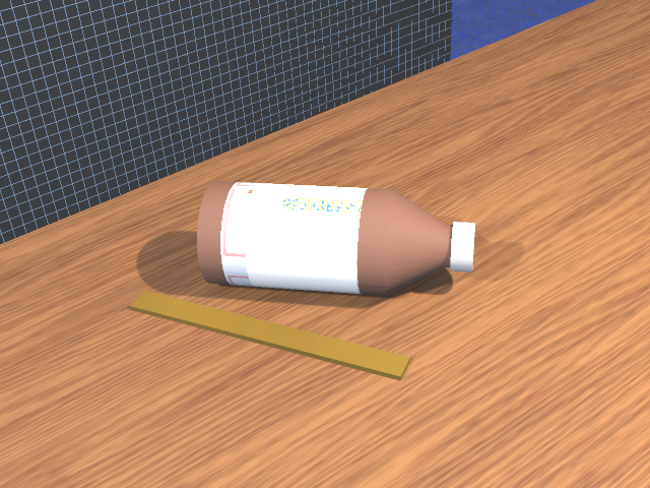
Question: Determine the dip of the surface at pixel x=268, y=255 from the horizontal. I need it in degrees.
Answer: 76 deg

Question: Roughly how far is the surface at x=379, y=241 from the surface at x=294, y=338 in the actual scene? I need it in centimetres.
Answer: 8 cm

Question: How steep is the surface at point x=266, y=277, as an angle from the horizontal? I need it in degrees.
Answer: 74 deg

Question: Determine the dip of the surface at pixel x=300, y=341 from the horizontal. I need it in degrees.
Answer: 0 deg

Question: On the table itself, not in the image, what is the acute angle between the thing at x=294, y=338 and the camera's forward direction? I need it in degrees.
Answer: 64 deg

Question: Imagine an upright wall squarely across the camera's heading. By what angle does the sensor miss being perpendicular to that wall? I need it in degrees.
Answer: 55 deg

